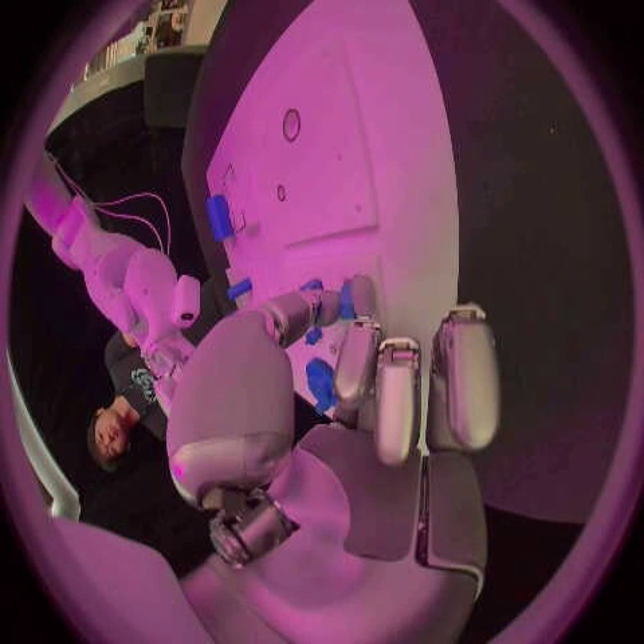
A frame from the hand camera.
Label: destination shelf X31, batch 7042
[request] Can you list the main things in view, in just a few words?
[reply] Robot hand, robot arm, table, blue objects, a person.
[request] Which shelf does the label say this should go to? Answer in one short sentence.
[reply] It should go to shelf X31.
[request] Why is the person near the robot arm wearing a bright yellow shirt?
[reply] The person's shirt is actually dark, with a light design on the front.
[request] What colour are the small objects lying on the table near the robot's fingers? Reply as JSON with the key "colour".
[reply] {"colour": "blue"}
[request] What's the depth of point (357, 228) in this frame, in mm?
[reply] 115
